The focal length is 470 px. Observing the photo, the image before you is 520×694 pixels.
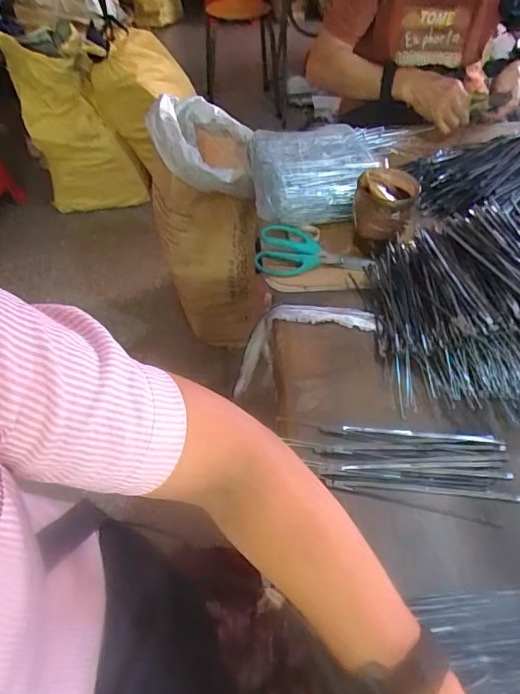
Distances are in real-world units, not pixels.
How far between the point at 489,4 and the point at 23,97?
4.347 ft

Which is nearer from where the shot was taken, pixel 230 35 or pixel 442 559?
pixel 442 559

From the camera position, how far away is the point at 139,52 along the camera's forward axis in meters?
1.370

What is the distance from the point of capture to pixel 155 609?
1.361ft

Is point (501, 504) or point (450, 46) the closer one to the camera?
point (501, 504)

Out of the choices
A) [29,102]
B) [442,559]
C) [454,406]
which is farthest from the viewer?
[29,102]

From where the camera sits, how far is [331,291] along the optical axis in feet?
2.189

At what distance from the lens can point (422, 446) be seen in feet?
1.664

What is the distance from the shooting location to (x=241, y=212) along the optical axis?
1032 millimetres

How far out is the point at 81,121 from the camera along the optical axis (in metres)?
1.463

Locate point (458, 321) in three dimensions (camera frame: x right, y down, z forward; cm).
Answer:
(22.5, -2.9, 53.2)

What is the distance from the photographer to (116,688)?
367 mm

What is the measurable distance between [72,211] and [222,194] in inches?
38.51

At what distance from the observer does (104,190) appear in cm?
161.6

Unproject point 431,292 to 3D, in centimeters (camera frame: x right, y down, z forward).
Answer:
(21.2, -6.7, 58.2)

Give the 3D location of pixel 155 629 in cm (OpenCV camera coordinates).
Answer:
(-9.0, 24.1, 40.2)

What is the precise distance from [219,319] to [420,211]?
2.174 ft

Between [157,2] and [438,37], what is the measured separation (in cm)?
193.4

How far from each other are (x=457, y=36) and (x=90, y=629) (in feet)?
4.074

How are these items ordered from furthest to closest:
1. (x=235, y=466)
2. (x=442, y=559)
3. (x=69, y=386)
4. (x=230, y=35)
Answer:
(x=230, y=35) → (x=442, y=559) → (x=235, y=466) → (x=69, y=386)

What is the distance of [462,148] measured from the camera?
878 mm

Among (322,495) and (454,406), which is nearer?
(322,495)

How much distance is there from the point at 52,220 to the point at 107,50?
0.704 metres
